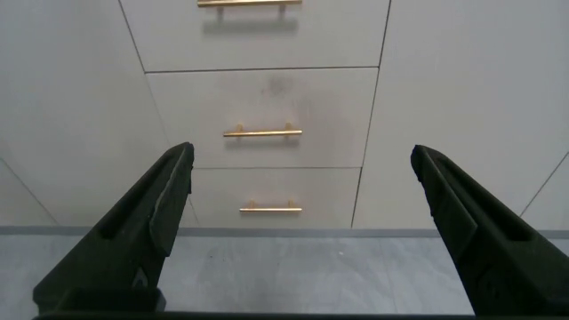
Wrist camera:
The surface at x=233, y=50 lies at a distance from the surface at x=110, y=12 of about 19.4 cm.
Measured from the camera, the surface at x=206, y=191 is 73.0 cm away.
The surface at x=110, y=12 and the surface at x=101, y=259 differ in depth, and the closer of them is the surface at x=101, y=259.
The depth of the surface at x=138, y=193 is 10.1 cm.
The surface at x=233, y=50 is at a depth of 49.0 cm.
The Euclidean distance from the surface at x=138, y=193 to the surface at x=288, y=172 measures 58.1 cm.
